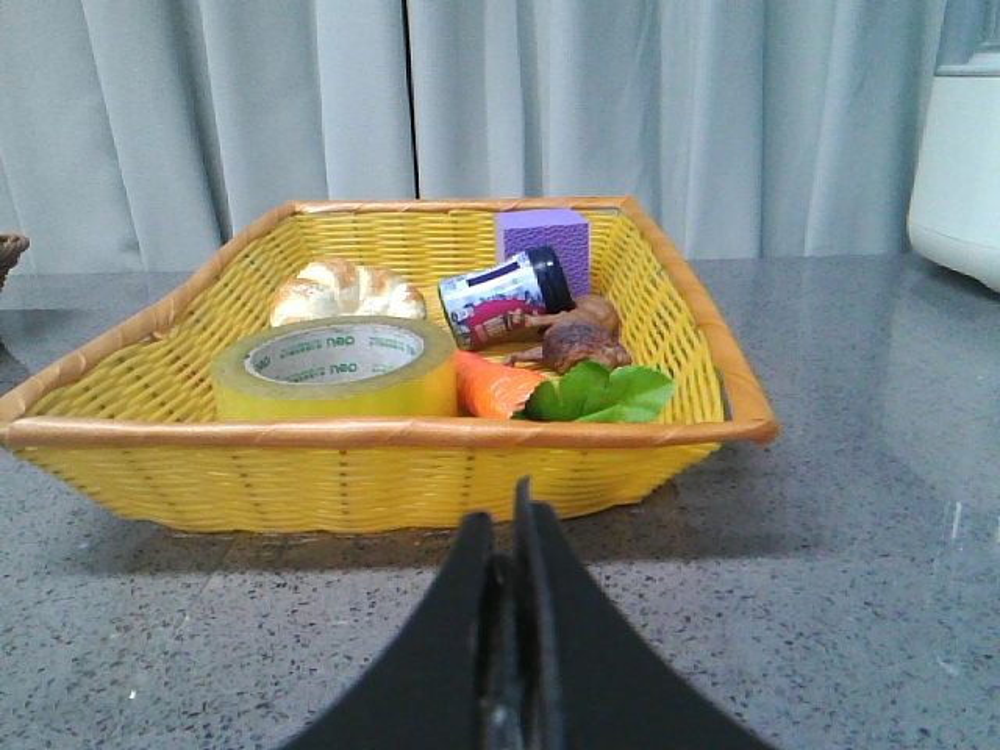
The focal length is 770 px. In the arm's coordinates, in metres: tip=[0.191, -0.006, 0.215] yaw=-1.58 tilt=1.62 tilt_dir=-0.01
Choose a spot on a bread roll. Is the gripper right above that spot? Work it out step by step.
Bread roll: pixel (344, 291)
Going straight down, the gripper lands: below the picture
Error right in the picture ≈ -0.107 m
Error up in the picture ≈ 0.382 m
Picture right, in the arm's axes = (cos(yaw), sin(yaw)) = (cos(-1.58), sin(-1.58)) = (-0.009, -1.000)
Picture up, in the arm's axes = (-sin(yaw), cos(yaw)) = (1.000, -0.009)
Move = error right · picture right + error up · picture up = -0.107 · (-0.009, -1.000) + 0.382 · (1.000, -0.009) = (0.383, 0.104) m
Goal = tip + move = (0.191, -0.006) + (0.383, 0.104) = (0.574, 0.098) m
Length of the move = √(0.383² + 0.104²) = 0.397 m
Lined up (within 0.02 m)? 0.397 ≥ 0.02, so no
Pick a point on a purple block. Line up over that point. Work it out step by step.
Purple block: pixel (542, 242)
Going straight down, the gripper lands: below the picture
Error right in the picture ≈ 0.024 m
Error up in the picture ≈ 0.420 m
Picture right, in the arm's axes = (cos(yaw), sin(yaw)) = (cos(-1.58), sin(-1.58)) = (-0.009, -1.000)
Picture up, in the arm's axes = (-sin(yaw), cos(yaw)) = (1.000, -0.009)
Move = error right · picture right + error up · picture up = 0.024 · (-0.009, -1.000) + 0.420 · (1.000, -0.009) = (0.420, -0.028) m
Goal = tip + move = (0.191, -0.006) + (0.420, -0.028) = (0.611, -0.034) m
Length of the move = √(0.420² + (-0.028)²) = 0.421 m
Lined up before moving (within 0.02 m)? 0.421 ≥ 0.02, so no
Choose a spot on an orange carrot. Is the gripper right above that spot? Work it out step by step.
Orange carrot: pixel (499, 388)
Going straight down, the gripper lands: below the picture
Error right in the picture ≈ -0.007 m
Error up in the picture ≈ 0.230 m
Picture right, in the arm's axes = (cos(yaw), sin(yaw)) = (cos(-1.58), sin(-1.58)) = (-0.009, -1.000)
Picture up, in the arm's axes = (-sin(yaw), cos(yaw)) = (1.000, -0.009)
Move = error right · picture right + error up · picture up = -0.007 · (-0.009, -1.000) + 0.230 · (1.000, -0.009) = (0.230, 0.005) m
Goal = tip + move = (0.191, -0.006) + (0.230, 0.005) = (0.421, -0.001) m
Length of the move = √(0.230² + 0.005²) = 0.230 m
Lined up (within 0.02 m)? 0.230 ≥ 0.02, so no
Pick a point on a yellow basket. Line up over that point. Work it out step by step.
Yellow basket: pixel (392, 469)
Going straight down, the gripper lands: below the picture
Error right in the picture ≈ -0.046 m
Error up in the picture ≈ 0.159 m
Picture right, in the arm's axes = (cos(yaw), sin(yaw)) = (cos(-1.58), sin(-1.58)) = (-0.009, -1.000)
Picture up, in the arm's axes = (-sin(yaw), cos(yaw)) = (1.000, -0.009)
Move = error right · picture right + error up · picture up = -0.046 · (-0.009, -1.000) + 0.159 · (1.000, -0.009) = (0.159, 0.045) m
Goal = tip + move = (0.191, -0.006) + (0.159, 0.045) = (0.350, 0.039) m
Length of the move = √(0.159² + 0.045²) = 0.165 m
Lined up before moving (within 0.02 m)? 0.165 ≥ 0.02, so no
